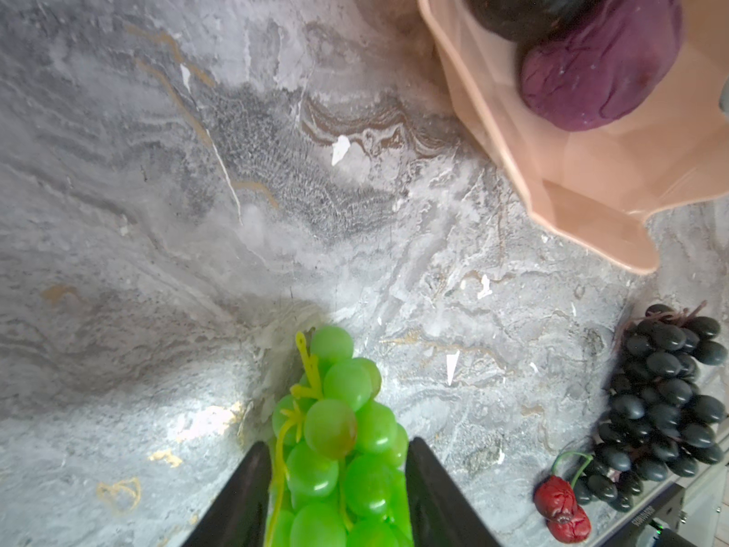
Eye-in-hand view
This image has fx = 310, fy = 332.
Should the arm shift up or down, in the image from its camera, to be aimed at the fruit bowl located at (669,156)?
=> Up.
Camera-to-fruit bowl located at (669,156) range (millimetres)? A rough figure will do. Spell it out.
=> One hundred sixty-four millimetres.
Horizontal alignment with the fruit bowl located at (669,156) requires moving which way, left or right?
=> Right.
